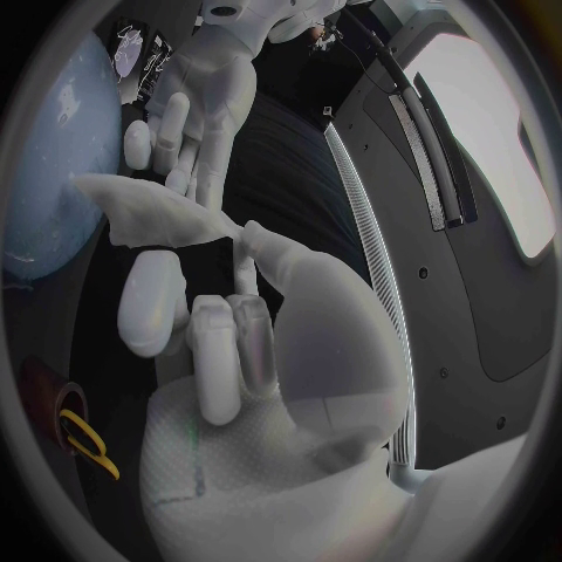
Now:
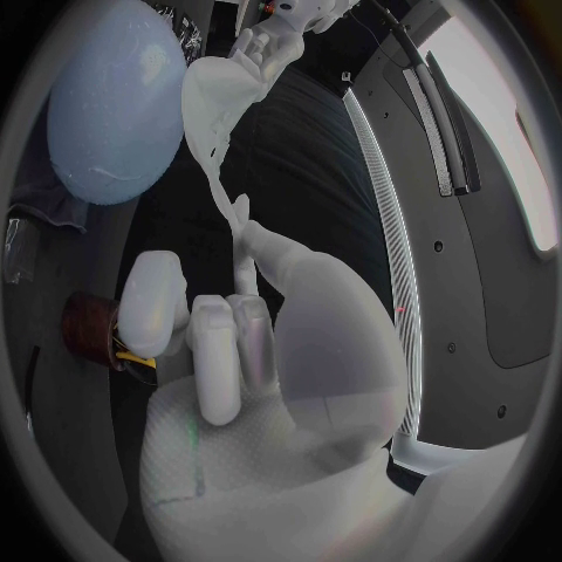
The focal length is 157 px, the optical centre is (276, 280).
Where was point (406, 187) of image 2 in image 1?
[388, 218]
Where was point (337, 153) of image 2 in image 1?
[319, 188]
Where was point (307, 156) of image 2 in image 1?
[289, 191]
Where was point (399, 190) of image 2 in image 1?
[382, 221]
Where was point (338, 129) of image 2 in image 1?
[320, 163]
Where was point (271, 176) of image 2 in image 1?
[250, 213]
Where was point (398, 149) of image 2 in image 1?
[379, 180]
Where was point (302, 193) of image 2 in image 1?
[284, 231]
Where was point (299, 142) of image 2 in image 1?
[281, 177]
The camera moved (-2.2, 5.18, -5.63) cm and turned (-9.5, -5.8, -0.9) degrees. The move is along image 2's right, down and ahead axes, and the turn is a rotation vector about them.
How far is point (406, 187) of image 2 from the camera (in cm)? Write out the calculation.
In image 1: (388, 218)
Lens distortion: too large to triangulate
Estimated depth ≈ 120.9 cm
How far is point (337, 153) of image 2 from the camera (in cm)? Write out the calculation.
In image 1: (319, 188)
Lens distortion: too large to triangulate
Estimated depth ≈ 130.3 cm
